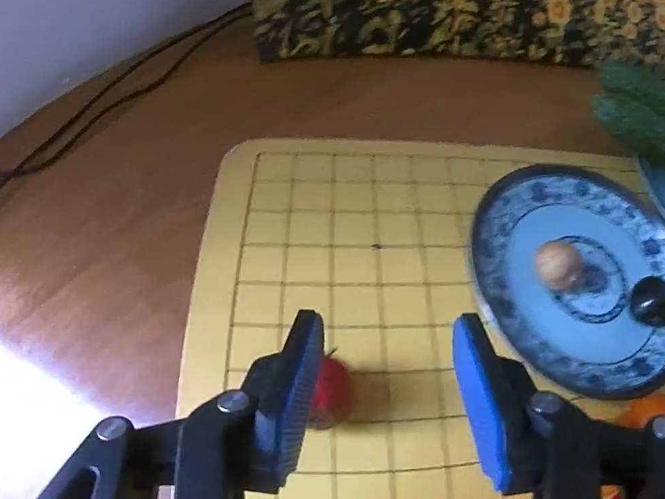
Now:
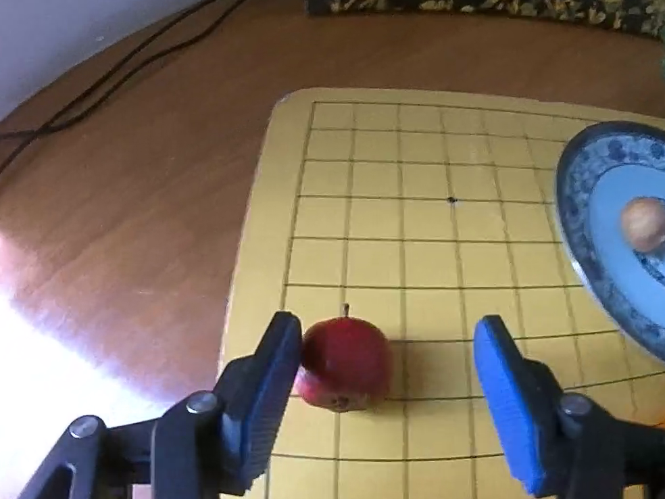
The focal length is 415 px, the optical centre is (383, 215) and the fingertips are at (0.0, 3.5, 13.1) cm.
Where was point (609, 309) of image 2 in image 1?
[515, 344]
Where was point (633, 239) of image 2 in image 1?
[544, 279]
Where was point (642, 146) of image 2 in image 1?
[566, 186]
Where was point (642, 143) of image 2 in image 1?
[566, 183]
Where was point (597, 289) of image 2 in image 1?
[504, 327]
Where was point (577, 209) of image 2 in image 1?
[493, 251]
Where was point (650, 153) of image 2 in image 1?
[574, 192]
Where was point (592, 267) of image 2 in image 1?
[502, 306]
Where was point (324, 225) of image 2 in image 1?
[264, 271]
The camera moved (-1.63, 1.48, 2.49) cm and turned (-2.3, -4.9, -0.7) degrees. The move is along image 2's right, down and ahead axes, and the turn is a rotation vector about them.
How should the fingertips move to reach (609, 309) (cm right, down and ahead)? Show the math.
Match in image 1: (515, 344)
Lens distortion: too large to triangulate
Depth by eye ~ 14.4 cm
Right of the camera ~ 9.0 cm
Down from the camera ~ 3.7 cm
Offset = (right, down, depth) - fingertips = (9.0, 3.7, 14.4) - (0.0, 3.5, 13.1) = (9.0, 0.2, 1.3) cm
Between the fingers? no
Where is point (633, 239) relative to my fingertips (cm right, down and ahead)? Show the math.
Match in image 1: (544, 279)
Lens distortion: too large to triangulate
Depth by eye ~ 16.1 cm
Right of the camera ~ 11.2 cm
Down from the camera ~ 1.0 cm
Offset = (right, down, depth) - fingertips = (11.2, 1.0, 16.1) - (0.0, 3.5, 13.1) = (11.2, -2.5, 3.0) cm
Between the fingers? no
